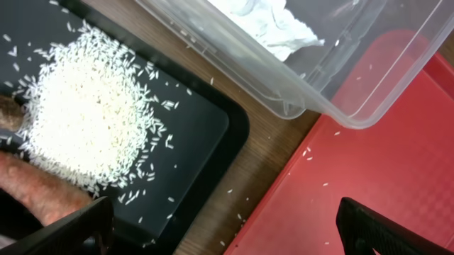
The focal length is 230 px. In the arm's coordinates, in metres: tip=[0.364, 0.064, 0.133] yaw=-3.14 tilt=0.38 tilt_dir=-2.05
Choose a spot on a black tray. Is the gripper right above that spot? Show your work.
Black tray: at (210, 144)
Going straight down, the gripper lands at: (200, 144)
Gap right in the image ≈ 0.010 m
Gap up in the image ≈ 0.000 m
Image right, in the arm's axes = (cos(yaw), sin(yaw)) = (cos(-3.14), sin(-3.14)) = (-1.000, -0.002)
Image up, in the arm's axes = (-sin(yaw), cos(yaw)) = (0.002, -1.000)
Move = gap right × image right + gap up × image up = 0.010 × (-1.000, -0.002) + 0.000 × (0.002, -1.000) = (-0.010, 0.000) m
Goal = tip + move = (0.364, 0.064) + (-0.010, 0.000) = (0.354, 0.064) m
Distance to move = √((-0.010)² + 0.000²) = 0.010 m
Lined up (within 0.02 m)? 0.010 < 0.02, so yes
